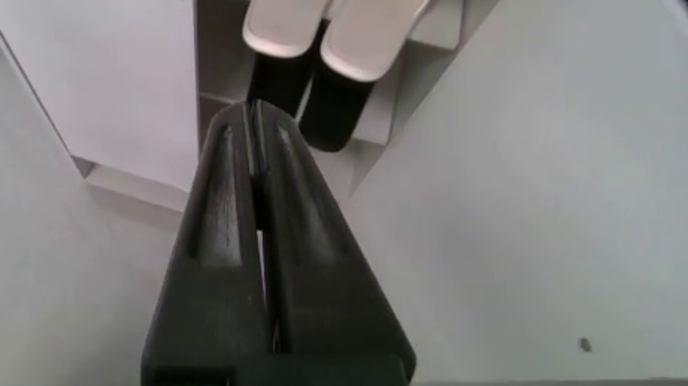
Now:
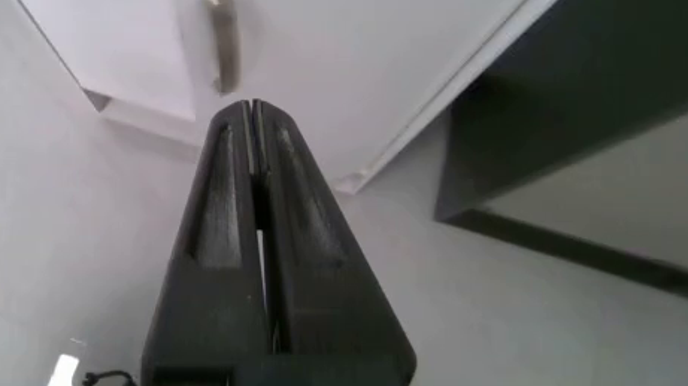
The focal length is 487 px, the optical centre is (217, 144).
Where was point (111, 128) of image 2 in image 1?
[95, 197]
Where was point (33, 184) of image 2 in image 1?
[15, 249]
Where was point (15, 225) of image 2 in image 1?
out of view
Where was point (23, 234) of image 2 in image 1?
[3, 301]
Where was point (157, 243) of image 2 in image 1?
[140, 308]
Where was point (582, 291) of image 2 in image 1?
hidden
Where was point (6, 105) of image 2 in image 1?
out of view
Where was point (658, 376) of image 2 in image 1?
out of view
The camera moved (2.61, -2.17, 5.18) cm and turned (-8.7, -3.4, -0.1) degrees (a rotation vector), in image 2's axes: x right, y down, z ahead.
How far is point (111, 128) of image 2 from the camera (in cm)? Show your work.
Same point in image 1: (95, 197)
Lens distortion: small
With the camera's turn undone = (95, 197) rotated by (8.7, 3.4, 0.1) degrees = (126, 122)
Disparity in x = 126 - 111 = 15 px
Pixels from centre = 126 - 217 = -91 px
Depth = (focal length * move right - pixels from centre * move ahead) / disparity = (487 * 2.61 - (-91) * 5.18) / 15 = (1271.07 - (-471.38)) / 15 = 1742.45 / 15 = 116.2 cm
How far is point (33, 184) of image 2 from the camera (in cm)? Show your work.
Same point in image 1: (15, 249)
Lens distortion: small
With the camera's turn undone = (15, 249) rotated by (8.7, 3.4, 0.1) degrees = (52, 172)
Disparity in x = 52 - 33 = 19 px
Pixels from centre = 52 - 217 = -165 px
Depth = (focal length * move right - pixels from centre * move ahead) / disparity = (487 * 2.61 - (-165) * 5.18) / 19 = (1271.07 - (-854.7)) / 19 = 2125.77 / 19 = 111.9 cm
